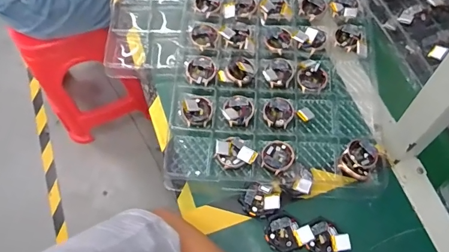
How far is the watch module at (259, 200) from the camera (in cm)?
49.1
